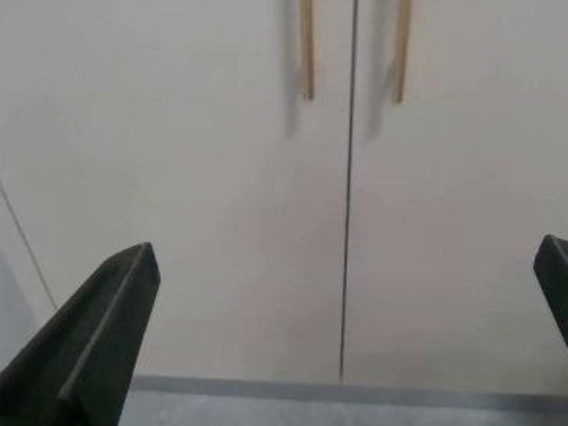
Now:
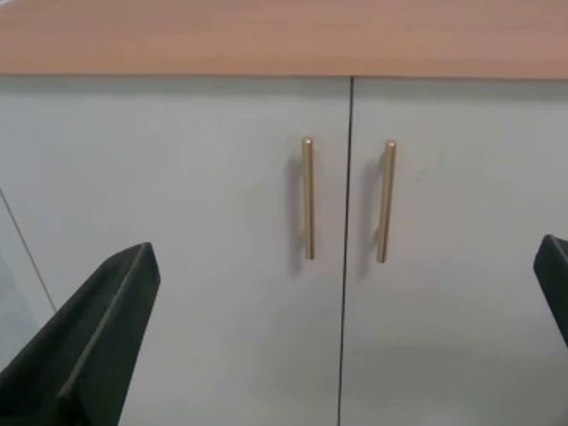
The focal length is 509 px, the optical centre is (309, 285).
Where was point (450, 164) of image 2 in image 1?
out of view
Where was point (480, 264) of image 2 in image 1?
[517, 114]
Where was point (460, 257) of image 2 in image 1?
[492, 102]
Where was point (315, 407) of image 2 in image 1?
[315, 326]
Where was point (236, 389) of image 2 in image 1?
[223, 301]
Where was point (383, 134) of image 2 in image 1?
out of view
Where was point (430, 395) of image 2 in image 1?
[450, 306]
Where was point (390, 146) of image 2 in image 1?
out of view
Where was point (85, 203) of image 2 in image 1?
[34, 36]
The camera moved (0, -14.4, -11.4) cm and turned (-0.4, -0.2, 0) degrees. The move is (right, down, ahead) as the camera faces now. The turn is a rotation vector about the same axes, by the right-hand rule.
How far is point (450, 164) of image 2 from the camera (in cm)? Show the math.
Match in image 1: out of view, so can't triangulate
Depth by eye ≈ 51.5 cm
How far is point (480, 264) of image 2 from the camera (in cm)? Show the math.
Match in image 1: (517, 114)
Lens distortion: small
Corrected for the turn = (517, 114) rotated by (0.4, 0.2, 0) degrees = (520, 110)
Parallax in y = 110 - 264 = -154 px
Pixels from centre = 110 - 285 = -175 px
Depth = (focal length · move down - pixels from centre · move ahead) / parallax = (509 · (-14.4) - (-175) · (-11.4)) / (-154) = (-7329.6 - 1995) / (-154) = -9324.6 / (-154) = 60.5 cm
